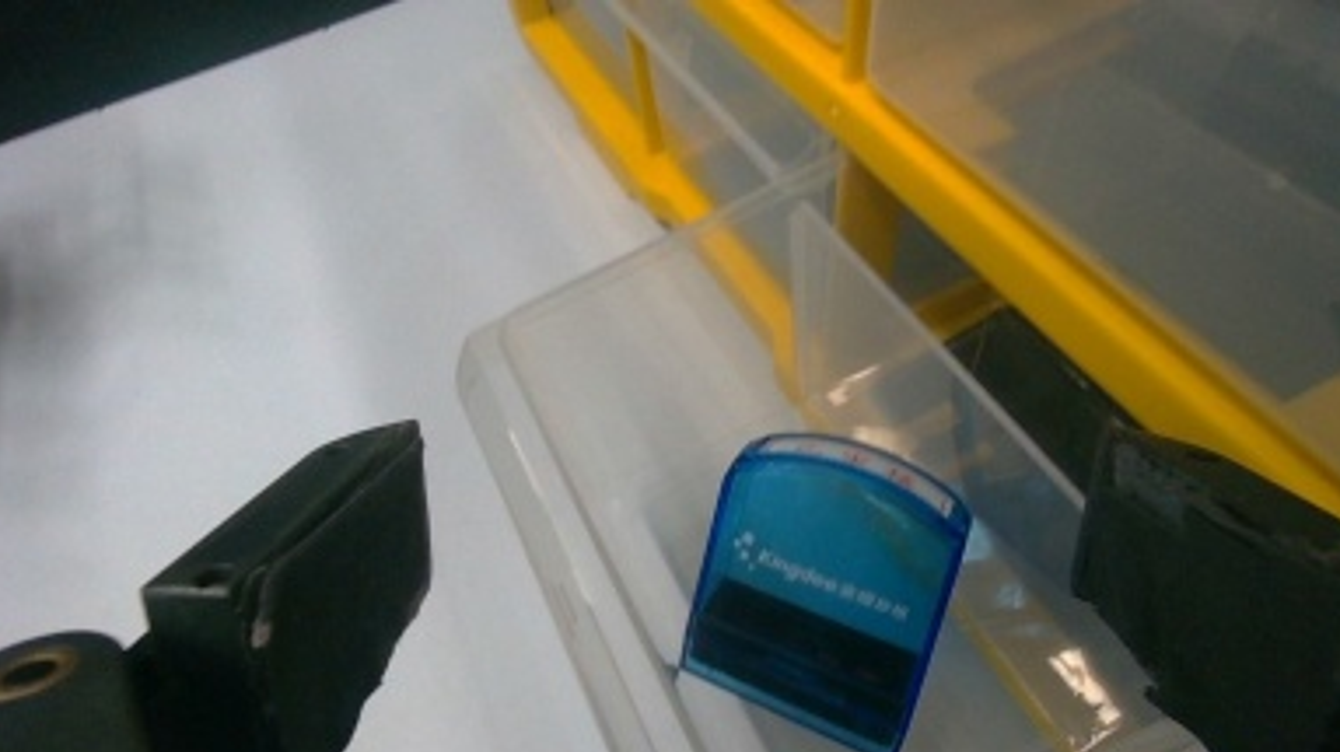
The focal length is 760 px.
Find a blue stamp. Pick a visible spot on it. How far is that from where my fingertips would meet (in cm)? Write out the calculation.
Where the fingertips would meet: at (734, 463), depth ≈ 11.2 cm
Blue stamp: at (823, 589), depth ≈ 15.0 cm
Ahead = object depth − fingertip depth = 15.0 − 11.2 = 3.8 cm
Right of the fingertips ≈ 2.1 cm
Down from the fingertips ≈ 2.7 cm
Distance = √(ahead² + right² + down²) = √(3.8² + 2.1² + 2.7²) = 5.1 cm
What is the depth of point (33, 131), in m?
0.399
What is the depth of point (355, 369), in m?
0.282
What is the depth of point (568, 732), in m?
0.203
